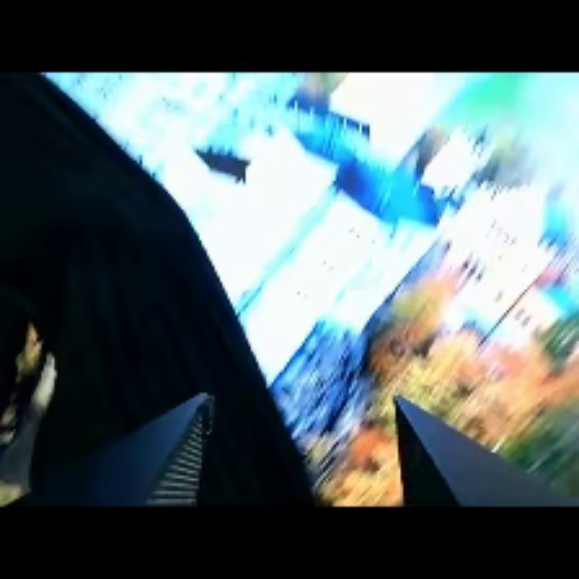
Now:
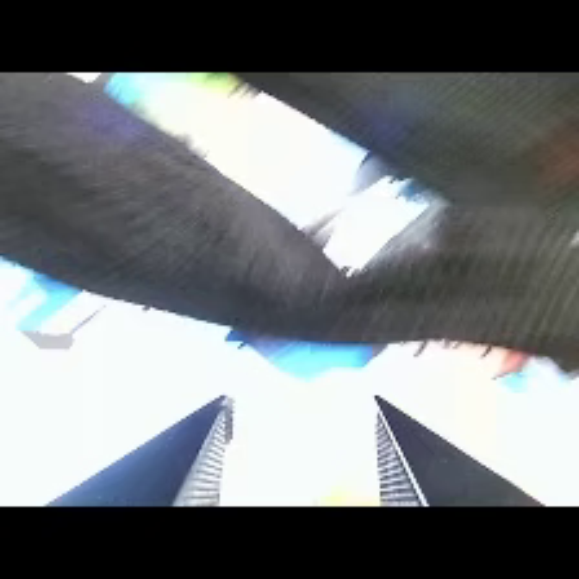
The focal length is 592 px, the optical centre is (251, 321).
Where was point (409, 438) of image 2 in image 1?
on the gripper
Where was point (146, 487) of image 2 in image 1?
on the gripper
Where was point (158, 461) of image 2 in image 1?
on the gripper
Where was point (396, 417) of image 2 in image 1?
on the gripper
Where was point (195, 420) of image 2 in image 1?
on the gripper
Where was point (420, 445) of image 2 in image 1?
on the gripper
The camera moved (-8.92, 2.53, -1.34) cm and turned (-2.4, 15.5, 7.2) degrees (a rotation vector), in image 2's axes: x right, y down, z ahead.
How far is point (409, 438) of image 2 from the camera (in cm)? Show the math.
Match in image 1: it moves with the camera, so can't triangulate
Estimated depth ≈ 13.3 cm
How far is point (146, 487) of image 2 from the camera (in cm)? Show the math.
Match in image 1: it moves with the camera, so can't triangulate
Estimated depth ≈ 10.8 cm
